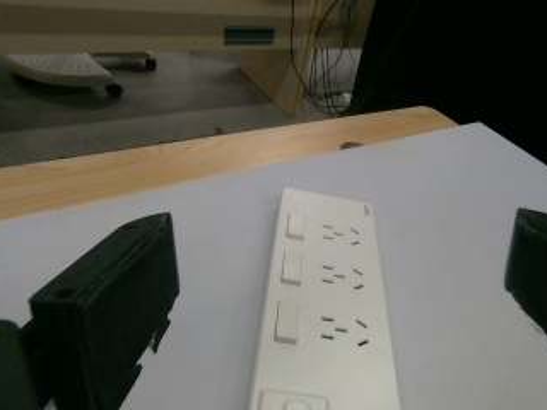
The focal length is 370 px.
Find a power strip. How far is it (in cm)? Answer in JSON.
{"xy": [323, 368], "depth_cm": 21.7}
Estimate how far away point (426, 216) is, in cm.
39.2
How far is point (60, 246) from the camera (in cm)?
27.0
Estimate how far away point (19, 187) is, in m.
0.331
